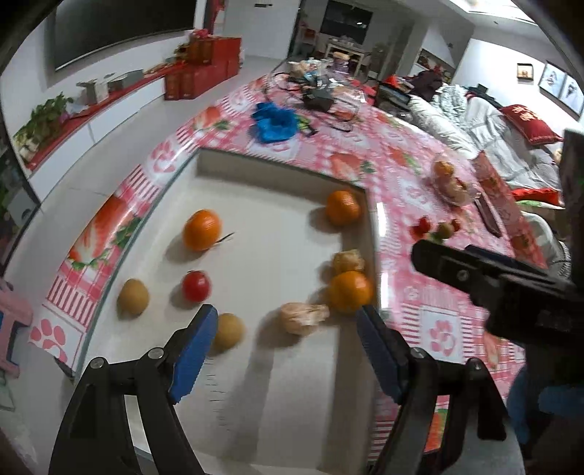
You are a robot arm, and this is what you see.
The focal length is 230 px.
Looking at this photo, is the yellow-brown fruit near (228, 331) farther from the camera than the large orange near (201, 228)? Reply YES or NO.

NO

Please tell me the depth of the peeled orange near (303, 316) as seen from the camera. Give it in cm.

15.0cm

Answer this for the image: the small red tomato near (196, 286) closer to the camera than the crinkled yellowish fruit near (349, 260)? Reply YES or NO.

YES

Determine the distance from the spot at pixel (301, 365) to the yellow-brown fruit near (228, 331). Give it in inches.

2.5in

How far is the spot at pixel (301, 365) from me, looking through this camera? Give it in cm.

15.4cm

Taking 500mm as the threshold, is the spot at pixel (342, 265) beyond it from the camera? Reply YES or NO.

NO

